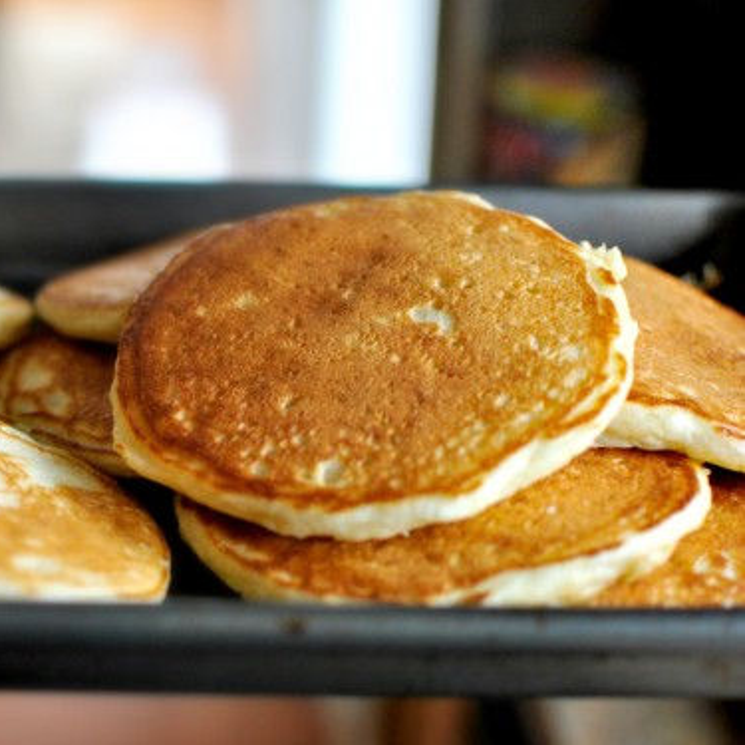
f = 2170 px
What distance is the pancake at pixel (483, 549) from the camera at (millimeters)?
517 millimeters.
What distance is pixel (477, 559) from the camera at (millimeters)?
514 millimeters.
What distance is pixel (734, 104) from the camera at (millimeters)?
774 millimeters.
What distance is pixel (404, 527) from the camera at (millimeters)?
512 millimeters.
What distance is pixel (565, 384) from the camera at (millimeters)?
526 millimeters.
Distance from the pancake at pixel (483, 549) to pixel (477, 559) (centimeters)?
0.4 centimeters.
